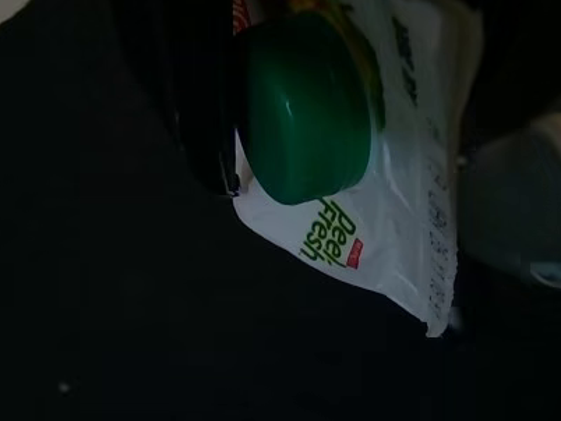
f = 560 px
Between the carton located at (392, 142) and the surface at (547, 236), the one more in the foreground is the carton located at (392, 142).
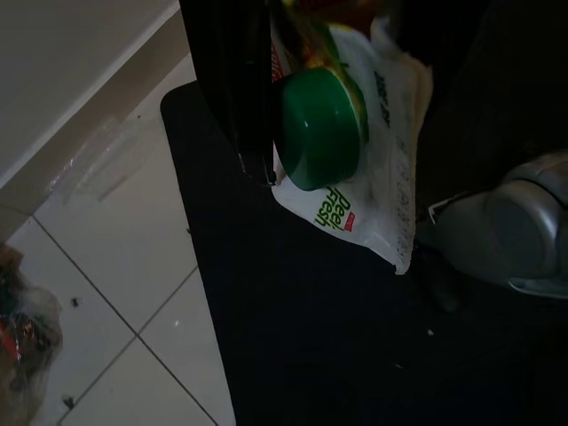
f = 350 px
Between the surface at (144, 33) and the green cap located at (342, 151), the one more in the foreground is the green cap located at (342, 151).
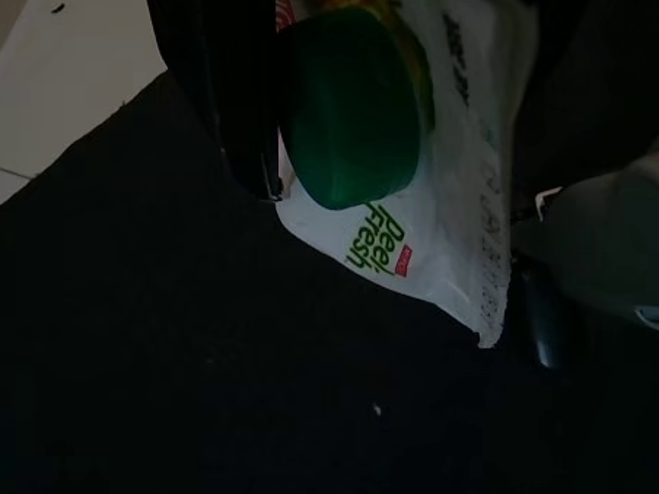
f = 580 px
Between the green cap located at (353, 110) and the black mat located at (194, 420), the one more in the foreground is the green cap.
